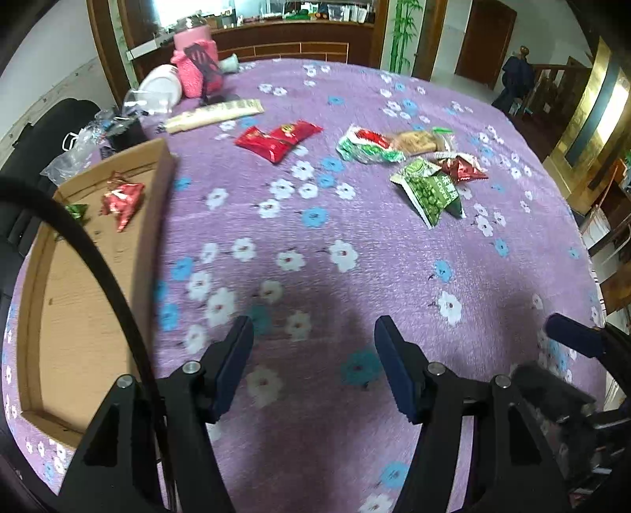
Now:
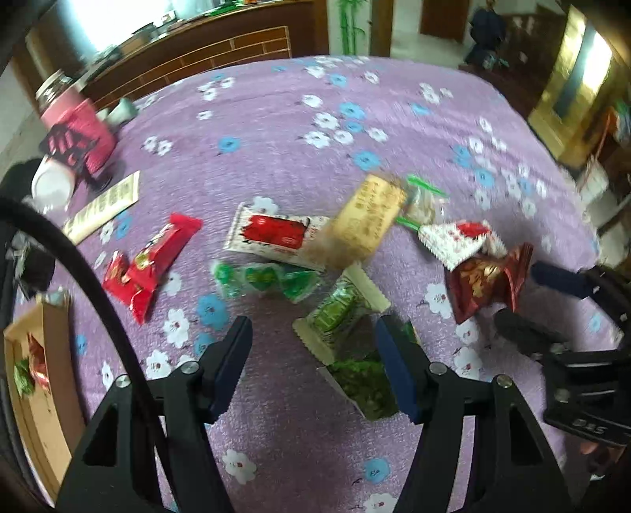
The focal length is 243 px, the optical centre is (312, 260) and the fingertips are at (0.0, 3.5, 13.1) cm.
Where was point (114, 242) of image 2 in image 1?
[238, 129]
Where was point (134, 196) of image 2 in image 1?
[260, 108]
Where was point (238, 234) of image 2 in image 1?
[351, 135]
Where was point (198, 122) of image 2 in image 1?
[306, 85]
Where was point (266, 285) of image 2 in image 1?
[374, 153]
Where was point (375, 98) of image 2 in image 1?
[423, 101]
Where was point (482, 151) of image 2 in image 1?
[487, 142]
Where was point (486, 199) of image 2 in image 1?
[488, 161]
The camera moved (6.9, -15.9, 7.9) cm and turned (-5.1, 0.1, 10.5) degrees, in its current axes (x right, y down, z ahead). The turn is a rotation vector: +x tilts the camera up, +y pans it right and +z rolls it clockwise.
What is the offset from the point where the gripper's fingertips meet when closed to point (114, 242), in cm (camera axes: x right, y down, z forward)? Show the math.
In image 1: (238, 129)
Lens distortion: too large to triangulate
Depth by eye ~ 18.1 cm
Right of the camera ~ -19.7 cm
Down from the camera ~ -1.8 cm
Offset = (right, down, depth) - fingertips = (-19.7, -1.8, 18.1) - (0.0, 3.5, 13.1) = (-19.7, -5.3, 5.0) cm
Would the fingertips close on that exact spot? no
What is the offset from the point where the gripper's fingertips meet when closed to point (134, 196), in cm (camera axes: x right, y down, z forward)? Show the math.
In image 1: (260, 108)
Lens distortion: too large to triangulate
Depth by eye ~ 19.7 cm
Right of the camera ~ -18.6 cm
Down from the camera ~ -6.7 cm
Offset = (right, down, depth) - fingertips = (-18.6, -6.7, 19.7) - (0.0, 3.5, 13.1) = (-18.6, -10.2, 6.6) cm
Would the fingertips close on that exact spot? no
